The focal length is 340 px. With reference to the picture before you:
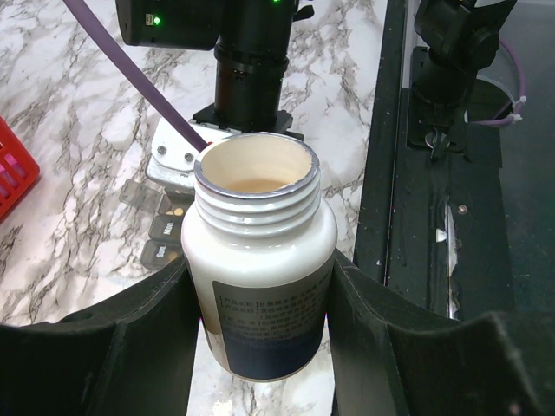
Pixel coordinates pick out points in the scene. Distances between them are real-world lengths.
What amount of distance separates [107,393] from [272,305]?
0.046 m

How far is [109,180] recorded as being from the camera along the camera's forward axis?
0.416 metres

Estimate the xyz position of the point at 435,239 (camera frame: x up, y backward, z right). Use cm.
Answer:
(-3.0, -36.6, 16.9)

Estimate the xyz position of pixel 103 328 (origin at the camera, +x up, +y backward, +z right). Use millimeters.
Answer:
(-22, -64, -33)

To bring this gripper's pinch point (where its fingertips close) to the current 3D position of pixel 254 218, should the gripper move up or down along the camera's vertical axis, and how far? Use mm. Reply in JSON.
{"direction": "up", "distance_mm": 17}

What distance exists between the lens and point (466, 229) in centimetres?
36.8

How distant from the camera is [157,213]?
1.281ft

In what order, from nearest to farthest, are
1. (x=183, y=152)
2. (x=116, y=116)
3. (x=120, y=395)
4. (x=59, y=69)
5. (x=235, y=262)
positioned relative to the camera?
1. (x=120, y=395)
2. (x=235, y=262)
3. (x=183, y=152)
4. (x=116, y=116)
5. (x=59, y=69)

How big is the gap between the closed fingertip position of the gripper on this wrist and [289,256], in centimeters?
5.7

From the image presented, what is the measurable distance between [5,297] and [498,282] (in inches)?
19.78

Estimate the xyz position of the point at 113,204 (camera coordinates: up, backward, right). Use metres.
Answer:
(0.009, -0.399, -0.197)

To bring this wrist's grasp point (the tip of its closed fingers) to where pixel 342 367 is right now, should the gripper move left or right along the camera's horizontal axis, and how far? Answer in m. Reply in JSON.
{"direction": "right", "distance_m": 0.025}

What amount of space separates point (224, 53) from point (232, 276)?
0.220 metres

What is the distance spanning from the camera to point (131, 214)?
39.1 centimetres

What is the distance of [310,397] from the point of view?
0.295 m

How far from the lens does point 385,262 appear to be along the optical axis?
1.179ft

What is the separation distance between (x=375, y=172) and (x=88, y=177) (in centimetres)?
35.5

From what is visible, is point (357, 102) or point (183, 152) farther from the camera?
point (357, 102)

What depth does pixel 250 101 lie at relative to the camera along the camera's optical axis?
27.6 centimetres

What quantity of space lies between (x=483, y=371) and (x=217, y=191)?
64 millimetres

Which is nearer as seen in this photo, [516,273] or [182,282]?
[182,282]

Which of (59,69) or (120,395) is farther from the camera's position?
(59,69)

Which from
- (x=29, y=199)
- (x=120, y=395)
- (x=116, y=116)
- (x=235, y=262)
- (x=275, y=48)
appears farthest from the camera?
(x=116, y=116)

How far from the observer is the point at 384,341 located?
0.200ft

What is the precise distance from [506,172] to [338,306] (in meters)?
0.398

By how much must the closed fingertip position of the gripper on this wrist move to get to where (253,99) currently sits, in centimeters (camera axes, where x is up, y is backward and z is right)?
(11.0, -12.7, -1.5)

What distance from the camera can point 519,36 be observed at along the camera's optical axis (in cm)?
53.1
